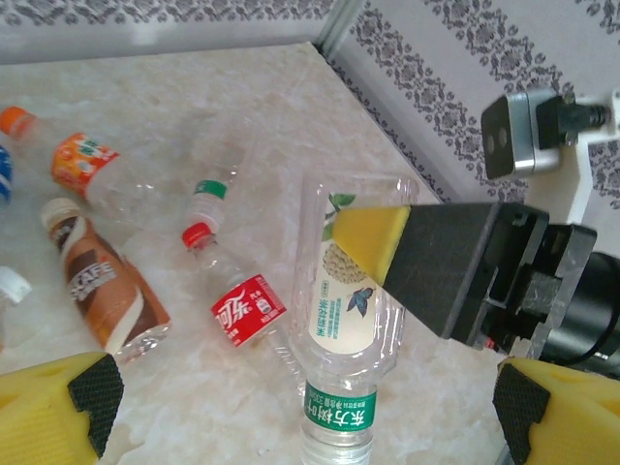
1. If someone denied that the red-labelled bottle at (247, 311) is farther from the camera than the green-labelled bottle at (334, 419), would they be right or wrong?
wrong
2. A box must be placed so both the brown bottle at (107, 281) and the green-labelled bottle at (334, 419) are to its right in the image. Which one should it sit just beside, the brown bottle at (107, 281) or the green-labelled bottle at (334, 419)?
the brown bottle
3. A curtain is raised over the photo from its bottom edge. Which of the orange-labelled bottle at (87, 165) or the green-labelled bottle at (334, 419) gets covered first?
the green-labelled bottle
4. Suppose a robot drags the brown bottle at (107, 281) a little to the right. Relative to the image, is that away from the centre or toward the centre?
toward the centre
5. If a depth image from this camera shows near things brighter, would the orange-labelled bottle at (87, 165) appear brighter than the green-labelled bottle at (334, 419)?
no
